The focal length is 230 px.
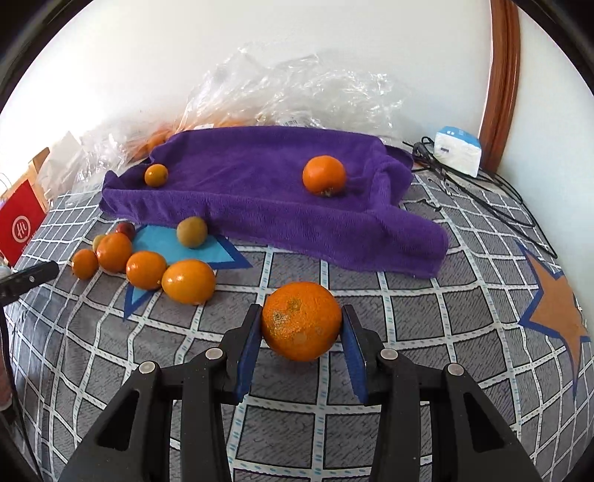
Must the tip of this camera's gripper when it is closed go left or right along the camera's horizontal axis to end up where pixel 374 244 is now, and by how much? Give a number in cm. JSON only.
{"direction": "right", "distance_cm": 5.1}

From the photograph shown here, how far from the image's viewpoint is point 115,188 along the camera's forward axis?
0.21m

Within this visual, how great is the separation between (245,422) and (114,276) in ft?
0.57

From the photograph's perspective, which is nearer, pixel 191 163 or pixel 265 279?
pixel 265 279

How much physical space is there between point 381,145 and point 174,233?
269 millimetres

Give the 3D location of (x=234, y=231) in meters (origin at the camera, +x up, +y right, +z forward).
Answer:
(0.018, -0.056, 0.187)

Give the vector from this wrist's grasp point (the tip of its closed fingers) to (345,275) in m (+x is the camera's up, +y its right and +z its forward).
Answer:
(0.020, 0.031, 0.036)

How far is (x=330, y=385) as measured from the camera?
0.11 metres

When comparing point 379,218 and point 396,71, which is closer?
point 379,218

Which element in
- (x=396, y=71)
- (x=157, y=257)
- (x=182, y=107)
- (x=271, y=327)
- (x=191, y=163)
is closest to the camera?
(x=271, y=327)

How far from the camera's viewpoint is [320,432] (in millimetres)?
90

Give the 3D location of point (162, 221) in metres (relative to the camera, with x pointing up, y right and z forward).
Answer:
(0.032, -0.142, 0.202)

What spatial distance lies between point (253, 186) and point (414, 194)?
18.5cm

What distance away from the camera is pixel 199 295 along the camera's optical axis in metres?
0.14

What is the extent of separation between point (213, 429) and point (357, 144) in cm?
33.0

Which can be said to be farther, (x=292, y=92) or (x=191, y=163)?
(x=292, y=92)

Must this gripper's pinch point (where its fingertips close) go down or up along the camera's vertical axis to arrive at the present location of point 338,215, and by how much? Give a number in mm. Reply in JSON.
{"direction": "up", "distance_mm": 62}

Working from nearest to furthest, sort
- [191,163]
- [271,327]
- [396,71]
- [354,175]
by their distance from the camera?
[271,327] < [354,175] < [191,163] < [396,71]

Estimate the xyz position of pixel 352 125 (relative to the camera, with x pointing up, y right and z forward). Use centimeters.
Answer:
(23.1, 9.4, 36.4)

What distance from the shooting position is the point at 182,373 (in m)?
0.07

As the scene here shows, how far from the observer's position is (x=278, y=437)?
8.8cm

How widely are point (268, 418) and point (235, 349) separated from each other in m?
0.05

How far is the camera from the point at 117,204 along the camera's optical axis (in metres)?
0.21

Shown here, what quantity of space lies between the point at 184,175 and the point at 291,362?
281 millimetres

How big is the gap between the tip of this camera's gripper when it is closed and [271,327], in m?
0.03

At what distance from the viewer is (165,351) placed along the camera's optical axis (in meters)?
0.12

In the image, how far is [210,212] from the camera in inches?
7.13
